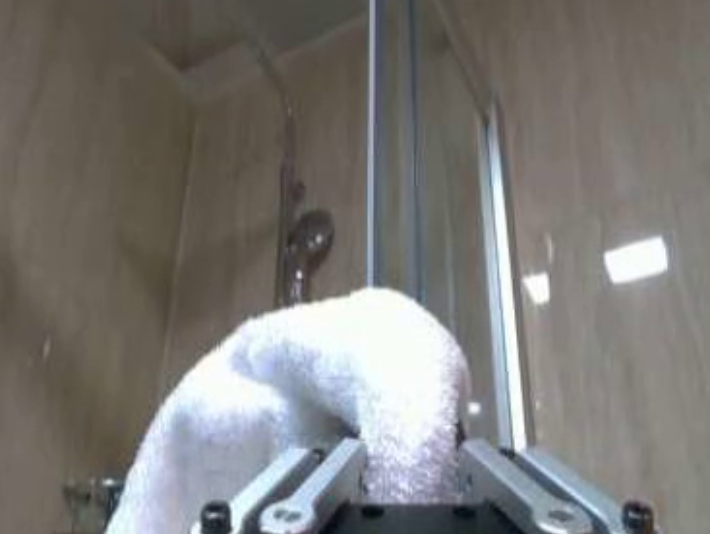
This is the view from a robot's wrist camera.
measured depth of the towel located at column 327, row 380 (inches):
8
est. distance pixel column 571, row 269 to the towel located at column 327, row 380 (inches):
38
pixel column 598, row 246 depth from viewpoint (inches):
43
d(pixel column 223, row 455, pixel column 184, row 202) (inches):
60
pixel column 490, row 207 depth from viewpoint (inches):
46
